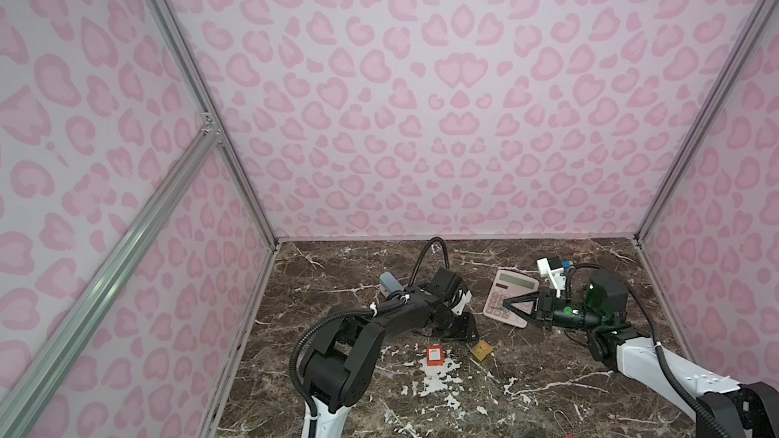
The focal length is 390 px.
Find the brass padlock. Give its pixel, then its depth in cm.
(481, 349), 96.8 cm
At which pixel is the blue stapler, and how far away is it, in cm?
(389, 284), 104.4 cm
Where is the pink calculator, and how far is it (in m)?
(507, 284), 1.080 m
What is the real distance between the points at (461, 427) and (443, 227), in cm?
61.5
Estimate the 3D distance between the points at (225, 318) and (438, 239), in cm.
61.7
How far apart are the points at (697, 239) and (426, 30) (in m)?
0.855
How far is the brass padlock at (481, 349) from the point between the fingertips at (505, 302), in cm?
21.3
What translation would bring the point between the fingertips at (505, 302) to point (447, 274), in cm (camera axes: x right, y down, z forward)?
-11.8, -5.8, 3.3
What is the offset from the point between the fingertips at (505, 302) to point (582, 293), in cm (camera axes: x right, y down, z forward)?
13.7, -2.1, -6.3
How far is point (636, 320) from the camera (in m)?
1.036
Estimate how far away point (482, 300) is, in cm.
107.5
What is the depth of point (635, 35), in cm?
83.2
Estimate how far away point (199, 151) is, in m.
0.864
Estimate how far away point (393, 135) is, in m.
1.004
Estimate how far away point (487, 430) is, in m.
0.858
